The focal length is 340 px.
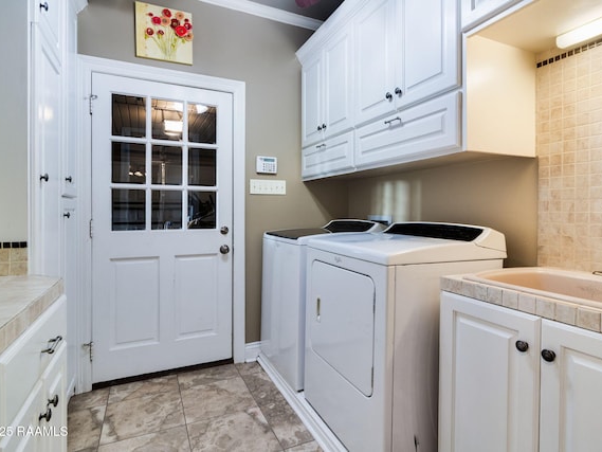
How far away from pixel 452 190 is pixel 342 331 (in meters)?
1.00

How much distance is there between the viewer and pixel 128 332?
2.25m

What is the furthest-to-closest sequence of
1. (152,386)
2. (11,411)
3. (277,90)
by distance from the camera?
(277,90) > (152,386) > (11,411)

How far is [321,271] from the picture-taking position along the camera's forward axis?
1.69 metres

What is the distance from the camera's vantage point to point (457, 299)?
112 centimetres

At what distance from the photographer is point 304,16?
2.64 meters

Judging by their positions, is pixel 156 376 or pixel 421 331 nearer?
pixel 421 331

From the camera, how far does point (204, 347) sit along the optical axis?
244cm

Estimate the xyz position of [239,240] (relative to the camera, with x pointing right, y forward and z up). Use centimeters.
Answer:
(-45, 250, -11)

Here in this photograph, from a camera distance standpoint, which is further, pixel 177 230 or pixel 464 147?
pixel 177 230

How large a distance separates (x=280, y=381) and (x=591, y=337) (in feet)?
5.73

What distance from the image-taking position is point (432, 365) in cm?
133

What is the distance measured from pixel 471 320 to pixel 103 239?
84.3 inches

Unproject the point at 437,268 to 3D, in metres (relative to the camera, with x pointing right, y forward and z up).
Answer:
(0.55, 1.34, -0.17)

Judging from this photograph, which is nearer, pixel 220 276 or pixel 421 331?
pixel 421 331

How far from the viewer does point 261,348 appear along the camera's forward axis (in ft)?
8.35

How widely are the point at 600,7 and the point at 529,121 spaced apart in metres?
0.43

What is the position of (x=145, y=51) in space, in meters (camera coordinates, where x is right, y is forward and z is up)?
(-1.02, 2.25, 1.15)

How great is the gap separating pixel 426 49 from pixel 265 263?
169 cm

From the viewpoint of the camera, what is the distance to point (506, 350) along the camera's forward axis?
3.16 feet

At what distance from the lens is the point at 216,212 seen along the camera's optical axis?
2.47 m

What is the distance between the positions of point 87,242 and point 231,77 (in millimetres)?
1492

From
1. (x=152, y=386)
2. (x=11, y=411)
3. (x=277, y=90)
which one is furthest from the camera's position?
(x=277, y=90)
